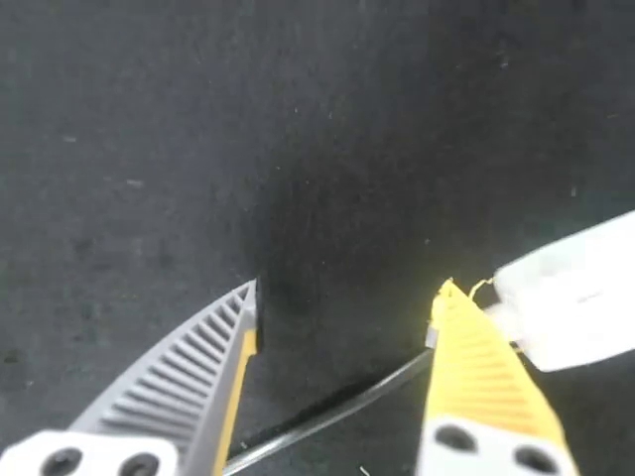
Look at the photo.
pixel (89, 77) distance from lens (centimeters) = 11.8
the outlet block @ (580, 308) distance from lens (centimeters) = 12.3
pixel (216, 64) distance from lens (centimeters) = 12.0
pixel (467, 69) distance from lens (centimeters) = 12.5
